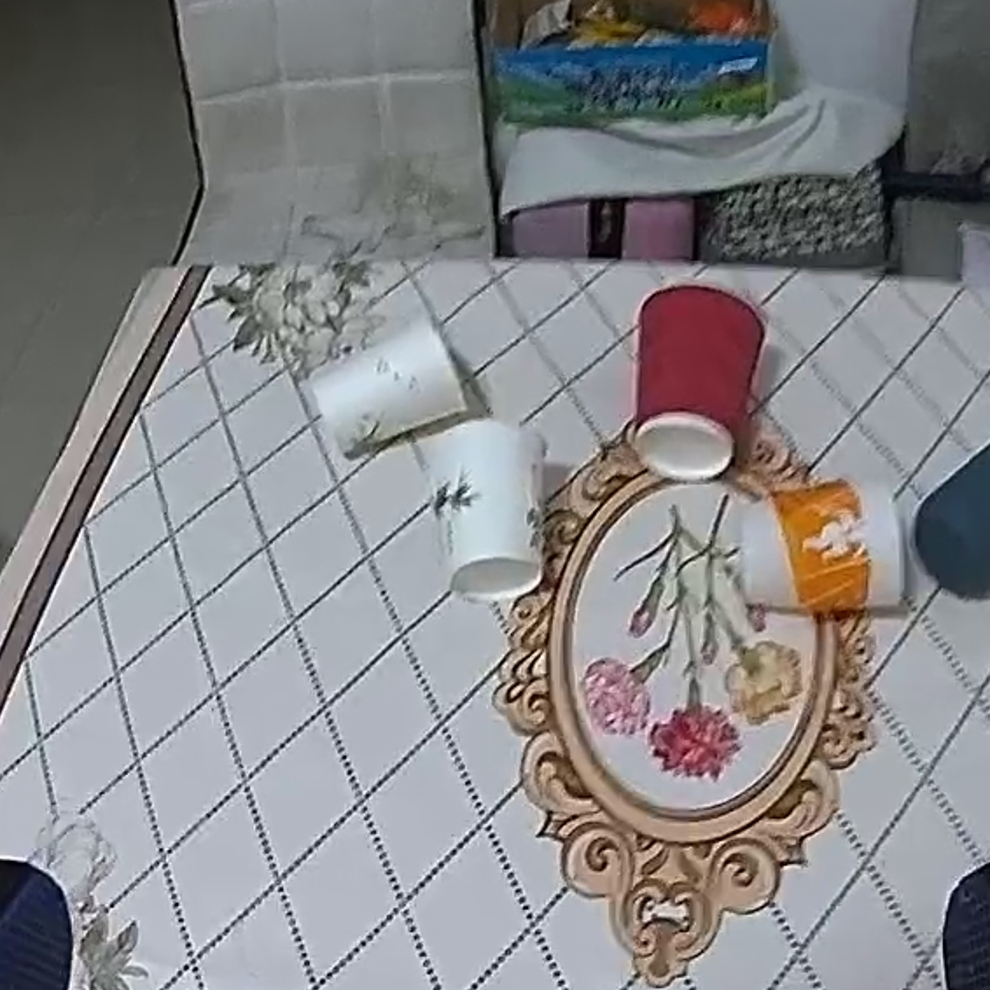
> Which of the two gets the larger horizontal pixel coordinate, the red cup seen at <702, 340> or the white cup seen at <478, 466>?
The red cup.
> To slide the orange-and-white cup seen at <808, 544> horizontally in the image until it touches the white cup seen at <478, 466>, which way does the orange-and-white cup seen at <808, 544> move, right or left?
Left.
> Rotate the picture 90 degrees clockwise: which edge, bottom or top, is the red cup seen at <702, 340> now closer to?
Bottom.
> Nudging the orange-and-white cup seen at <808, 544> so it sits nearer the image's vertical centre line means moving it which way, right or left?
Left.
